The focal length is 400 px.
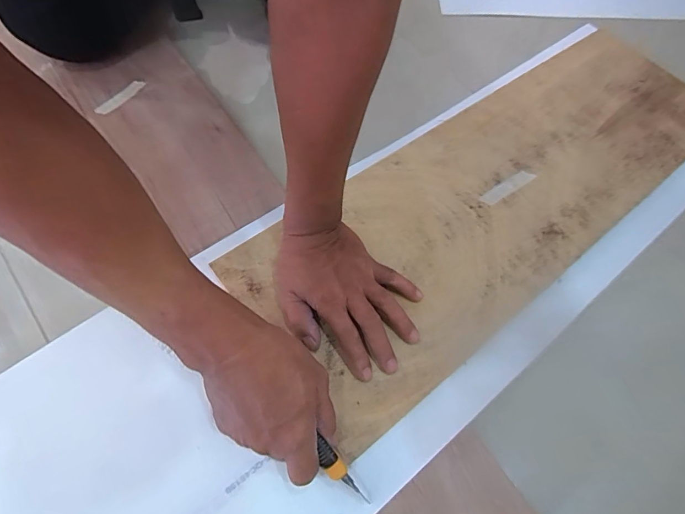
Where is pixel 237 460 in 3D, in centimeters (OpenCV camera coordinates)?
(-9.0, 17.9, 36.5)

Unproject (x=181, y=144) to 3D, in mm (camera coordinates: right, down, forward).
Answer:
(-199, -141, 531)

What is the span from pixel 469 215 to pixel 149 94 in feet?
1.495

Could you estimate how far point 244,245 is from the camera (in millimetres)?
450

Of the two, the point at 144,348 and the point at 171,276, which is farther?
the point at 144,348

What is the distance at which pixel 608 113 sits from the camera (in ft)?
1.721

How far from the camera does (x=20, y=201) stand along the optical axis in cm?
24.7

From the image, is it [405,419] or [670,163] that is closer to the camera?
[405,419]

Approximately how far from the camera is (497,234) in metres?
0.447

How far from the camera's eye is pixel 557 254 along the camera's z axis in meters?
0.431

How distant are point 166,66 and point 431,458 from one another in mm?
607

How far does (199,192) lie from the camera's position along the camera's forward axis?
0.497 metres

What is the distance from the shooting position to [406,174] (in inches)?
19.38

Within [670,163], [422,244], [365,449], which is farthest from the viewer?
[670,163]

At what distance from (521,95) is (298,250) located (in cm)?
40.6

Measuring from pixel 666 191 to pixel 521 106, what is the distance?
0.790 feet

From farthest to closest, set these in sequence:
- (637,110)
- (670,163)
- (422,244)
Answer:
(637,110)
(670,163)
(422,244)

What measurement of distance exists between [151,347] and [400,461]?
0.255 meters

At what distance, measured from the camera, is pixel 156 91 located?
576mm

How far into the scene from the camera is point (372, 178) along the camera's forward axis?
19.45 inches

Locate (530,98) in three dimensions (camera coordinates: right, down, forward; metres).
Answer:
(0.270, -0.226, 0.546)

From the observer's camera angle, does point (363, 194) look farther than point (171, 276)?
Yes

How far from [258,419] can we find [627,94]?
64.8 centimetres
